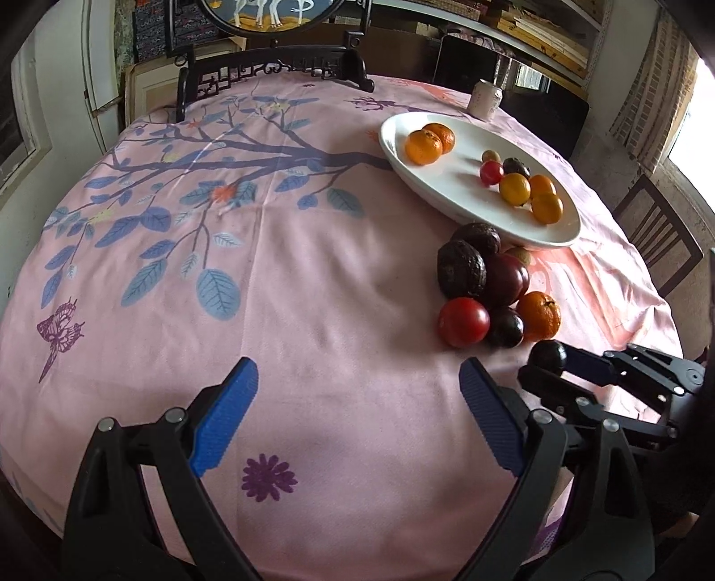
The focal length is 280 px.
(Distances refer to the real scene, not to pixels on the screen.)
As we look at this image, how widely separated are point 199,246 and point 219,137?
20.4cm

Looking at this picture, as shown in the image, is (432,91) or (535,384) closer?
(535,384)

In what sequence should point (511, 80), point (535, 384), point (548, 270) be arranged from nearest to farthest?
point (535, 384)
point (548, 270)
point (511, 80)

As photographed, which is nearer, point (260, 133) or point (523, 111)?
point (260, 133)

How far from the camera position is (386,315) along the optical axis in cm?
16.8

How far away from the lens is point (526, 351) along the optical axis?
0.164 meters

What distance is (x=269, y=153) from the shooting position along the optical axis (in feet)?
0.858

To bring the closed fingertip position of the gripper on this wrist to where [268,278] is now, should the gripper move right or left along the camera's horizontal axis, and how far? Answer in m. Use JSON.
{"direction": "left", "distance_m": 0.057}

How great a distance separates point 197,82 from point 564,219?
2.005ft

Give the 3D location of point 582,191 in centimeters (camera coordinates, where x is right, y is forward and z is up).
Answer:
(41.2, 35.4, 16.9)

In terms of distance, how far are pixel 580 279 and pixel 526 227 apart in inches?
3.33

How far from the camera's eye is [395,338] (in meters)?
0.159

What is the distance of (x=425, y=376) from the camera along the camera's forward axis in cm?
14.7

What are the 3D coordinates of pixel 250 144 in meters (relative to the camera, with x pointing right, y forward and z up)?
(-0.125, 0.273, 0.163)

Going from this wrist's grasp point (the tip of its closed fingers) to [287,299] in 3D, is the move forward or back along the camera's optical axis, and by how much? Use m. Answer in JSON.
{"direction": "forward", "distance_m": 0.034}

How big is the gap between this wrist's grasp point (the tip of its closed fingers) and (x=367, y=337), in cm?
2.8

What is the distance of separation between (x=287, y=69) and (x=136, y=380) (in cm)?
57.0

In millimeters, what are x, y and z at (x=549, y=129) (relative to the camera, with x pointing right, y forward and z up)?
(1108, 1106, 887)

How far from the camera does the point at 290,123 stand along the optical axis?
1.024ft

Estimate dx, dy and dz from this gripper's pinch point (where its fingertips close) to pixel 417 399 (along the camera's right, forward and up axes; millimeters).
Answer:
(33, 8, -28)

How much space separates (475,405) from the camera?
95 mm

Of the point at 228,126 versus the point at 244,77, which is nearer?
the point at 228,126

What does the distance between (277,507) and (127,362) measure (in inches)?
4.72

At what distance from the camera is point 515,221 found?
0.803ft

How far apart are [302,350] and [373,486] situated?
0.083m

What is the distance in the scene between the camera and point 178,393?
0.383 feet

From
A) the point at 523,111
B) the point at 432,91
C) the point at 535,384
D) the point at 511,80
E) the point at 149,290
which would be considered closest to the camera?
the point at 535,384
